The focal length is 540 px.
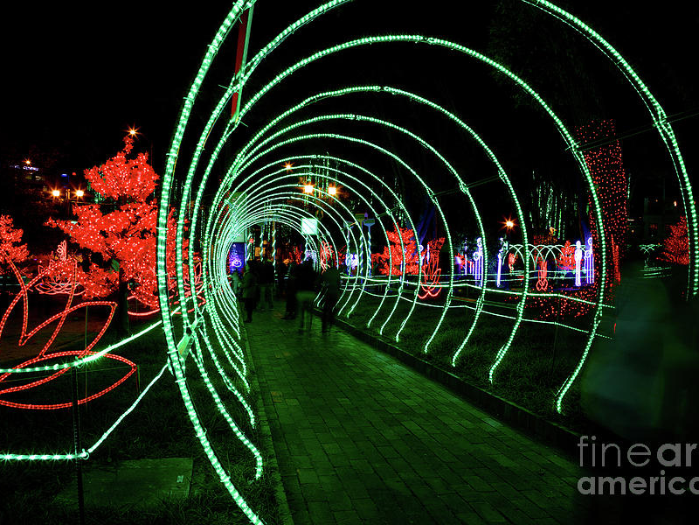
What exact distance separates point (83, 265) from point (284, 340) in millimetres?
8635

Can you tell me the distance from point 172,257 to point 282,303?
37.5ft

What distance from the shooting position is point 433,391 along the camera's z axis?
8495 mm

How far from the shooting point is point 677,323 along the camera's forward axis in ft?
10.5

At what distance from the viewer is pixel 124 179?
14.6 m

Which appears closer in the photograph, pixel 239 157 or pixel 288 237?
pixel 239 157

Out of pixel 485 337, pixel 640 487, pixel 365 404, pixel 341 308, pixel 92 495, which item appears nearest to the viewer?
pixel 640 487

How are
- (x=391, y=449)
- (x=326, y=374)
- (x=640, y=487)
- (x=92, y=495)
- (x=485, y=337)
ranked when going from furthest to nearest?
(x=485, y=337) → (x=326, y=374) → (x=391, y=449) → (x=92, y=495) → (x=640, y=487)

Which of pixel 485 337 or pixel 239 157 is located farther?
pixel 485 337

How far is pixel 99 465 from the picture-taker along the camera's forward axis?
188 inches

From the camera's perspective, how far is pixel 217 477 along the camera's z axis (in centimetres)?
467

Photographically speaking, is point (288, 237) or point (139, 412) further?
point (288, 237)

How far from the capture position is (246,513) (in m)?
3.64

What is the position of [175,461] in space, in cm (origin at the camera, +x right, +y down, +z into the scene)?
(-159, 181, 494)

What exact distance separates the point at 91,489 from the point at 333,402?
3974 mm

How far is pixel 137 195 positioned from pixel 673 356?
14.2 m

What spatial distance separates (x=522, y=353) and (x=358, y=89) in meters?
5.38

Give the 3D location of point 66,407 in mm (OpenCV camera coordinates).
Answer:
(-3451, 1765, 6597)

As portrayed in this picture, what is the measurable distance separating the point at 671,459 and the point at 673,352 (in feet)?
3.57

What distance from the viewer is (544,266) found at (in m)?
27.9

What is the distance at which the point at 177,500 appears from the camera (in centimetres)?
406

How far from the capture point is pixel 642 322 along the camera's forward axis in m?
3.36

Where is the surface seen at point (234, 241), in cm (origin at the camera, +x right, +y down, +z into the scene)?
(-746, -139, 3516)
